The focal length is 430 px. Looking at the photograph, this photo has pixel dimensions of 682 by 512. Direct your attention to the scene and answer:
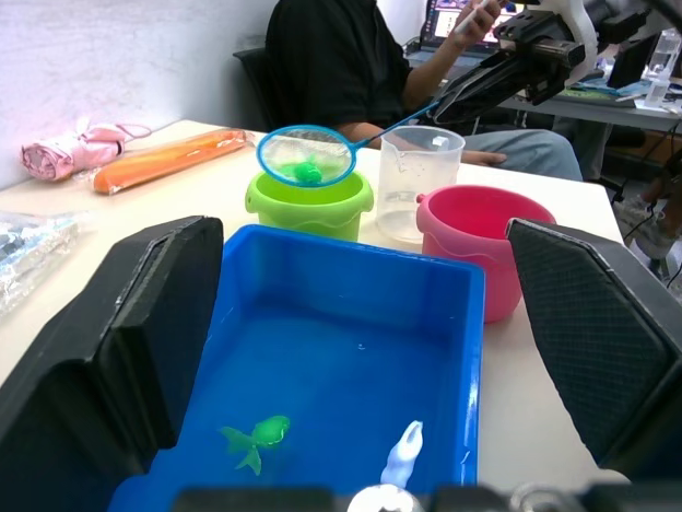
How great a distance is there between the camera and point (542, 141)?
1046 mm

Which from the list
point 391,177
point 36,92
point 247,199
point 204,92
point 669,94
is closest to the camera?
point 247,199

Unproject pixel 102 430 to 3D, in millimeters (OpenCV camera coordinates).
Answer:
(-34, 25, 61)

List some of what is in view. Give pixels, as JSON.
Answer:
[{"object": "clear cup", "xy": [419, 179]}]

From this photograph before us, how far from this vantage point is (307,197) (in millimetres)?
400

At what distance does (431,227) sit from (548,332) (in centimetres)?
26.4

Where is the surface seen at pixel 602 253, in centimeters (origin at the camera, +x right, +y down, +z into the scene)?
(4.3, 0.0, 6.9)

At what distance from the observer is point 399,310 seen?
0.344 metres

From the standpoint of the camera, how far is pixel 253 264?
1.174 feet

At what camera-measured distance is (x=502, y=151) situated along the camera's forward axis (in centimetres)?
108.6

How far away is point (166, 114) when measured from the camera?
2.762 feet

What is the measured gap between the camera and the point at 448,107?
13.53 inches

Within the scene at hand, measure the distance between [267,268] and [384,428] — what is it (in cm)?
16.2

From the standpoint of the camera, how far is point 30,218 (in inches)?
17.52

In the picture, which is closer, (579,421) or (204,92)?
(579,421)

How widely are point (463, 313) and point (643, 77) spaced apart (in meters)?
1.363

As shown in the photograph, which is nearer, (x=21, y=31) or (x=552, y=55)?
(x=552, y=55)

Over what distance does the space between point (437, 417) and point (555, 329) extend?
214mm
